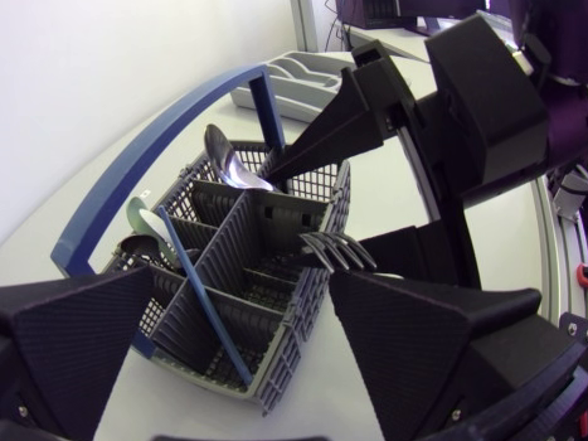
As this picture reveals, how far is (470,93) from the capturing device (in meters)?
0.07

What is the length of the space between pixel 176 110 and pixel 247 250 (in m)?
0.15

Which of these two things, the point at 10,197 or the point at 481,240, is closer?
the point at 481,240

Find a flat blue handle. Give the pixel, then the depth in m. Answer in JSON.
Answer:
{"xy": [140, 159], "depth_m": 0.114}

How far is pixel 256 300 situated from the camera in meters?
0.27

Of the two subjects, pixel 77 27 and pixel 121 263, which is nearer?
pixel 121 263

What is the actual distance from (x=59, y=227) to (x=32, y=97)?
0.30m

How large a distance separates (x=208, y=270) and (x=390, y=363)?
166 millimetres

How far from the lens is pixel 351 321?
0.311ft

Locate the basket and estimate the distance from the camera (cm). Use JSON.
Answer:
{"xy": [265, 234], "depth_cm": 27.1}

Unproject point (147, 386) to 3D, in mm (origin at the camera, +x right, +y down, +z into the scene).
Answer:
(-139, 175, 229)

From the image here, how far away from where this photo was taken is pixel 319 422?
20.8 cm

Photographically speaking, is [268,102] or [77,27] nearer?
[268,102]

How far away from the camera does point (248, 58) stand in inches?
37.62

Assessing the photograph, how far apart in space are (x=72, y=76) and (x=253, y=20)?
2.436ft

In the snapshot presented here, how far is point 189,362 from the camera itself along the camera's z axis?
203 millimetres

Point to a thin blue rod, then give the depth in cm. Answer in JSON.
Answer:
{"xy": [203, 297], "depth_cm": 18.5}

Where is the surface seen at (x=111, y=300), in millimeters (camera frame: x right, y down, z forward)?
(-50, 24, 66)

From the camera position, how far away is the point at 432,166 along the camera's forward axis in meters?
0.11

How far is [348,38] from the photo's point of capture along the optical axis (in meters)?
1.23
